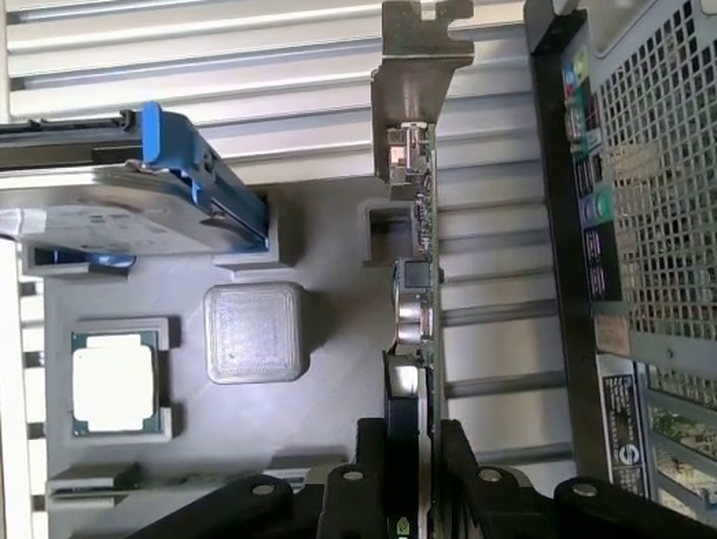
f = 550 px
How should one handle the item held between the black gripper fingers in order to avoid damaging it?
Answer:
By its edges, avoiding the components.
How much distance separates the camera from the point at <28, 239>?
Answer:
Roughly 233 millimeters from the viewpoint.
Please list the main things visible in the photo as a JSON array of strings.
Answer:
["circuit board with a metal bracket", "black gripper fingers", "metal drive with a blue holder", "square chip with a silver top", "rounded grey block", "grey tray", "computer case with a perforated panel and ports"]
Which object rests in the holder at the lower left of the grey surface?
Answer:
A square chip with a silver top rests in the holder.
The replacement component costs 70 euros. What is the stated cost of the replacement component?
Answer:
The replacement component costs 70 euros.
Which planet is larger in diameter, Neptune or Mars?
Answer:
Neptune.
